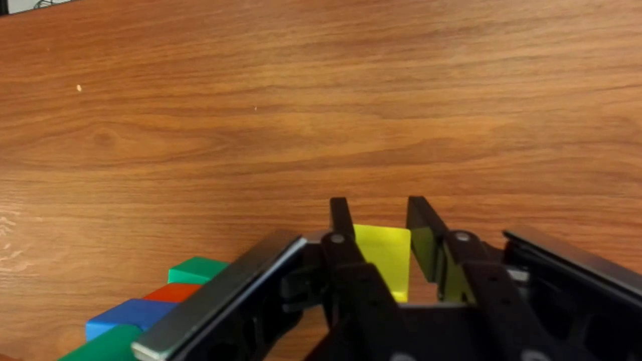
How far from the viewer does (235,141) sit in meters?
0.28

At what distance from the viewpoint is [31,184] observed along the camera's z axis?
34.0 cm

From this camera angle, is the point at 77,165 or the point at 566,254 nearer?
the point at 566,254

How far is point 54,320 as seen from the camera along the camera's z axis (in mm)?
346

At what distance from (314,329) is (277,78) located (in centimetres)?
18.6

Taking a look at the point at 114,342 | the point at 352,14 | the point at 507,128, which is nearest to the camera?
the point at 114,342

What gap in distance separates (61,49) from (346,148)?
26.7 cm

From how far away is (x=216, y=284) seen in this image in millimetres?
101

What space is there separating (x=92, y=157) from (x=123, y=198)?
1.83 inches

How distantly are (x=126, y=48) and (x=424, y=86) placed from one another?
23.8 centimetres

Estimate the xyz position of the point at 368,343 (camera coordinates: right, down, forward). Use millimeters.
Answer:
(10, 32, 73)

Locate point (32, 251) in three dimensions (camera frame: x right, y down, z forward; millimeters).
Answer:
(-271, 67, 346)

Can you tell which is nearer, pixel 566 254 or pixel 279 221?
pixel 566 254

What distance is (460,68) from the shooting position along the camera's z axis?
0.23 metres

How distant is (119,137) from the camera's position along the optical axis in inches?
12.17

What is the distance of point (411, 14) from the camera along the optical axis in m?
0.24

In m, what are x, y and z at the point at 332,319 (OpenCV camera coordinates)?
(0.004, 0.041, 0.109)

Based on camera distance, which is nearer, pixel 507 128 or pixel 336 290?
pixel 336 290

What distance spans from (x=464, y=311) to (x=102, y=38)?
0.34m

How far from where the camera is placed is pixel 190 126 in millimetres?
289

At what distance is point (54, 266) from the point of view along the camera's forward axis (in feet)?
1.12

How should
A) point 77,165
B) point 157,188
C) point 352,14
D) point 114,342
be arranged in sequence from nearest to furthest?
point 114,342 → point 352,14 → point 157,188 → point 77,165

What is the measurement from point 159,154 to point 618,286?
29.5cm
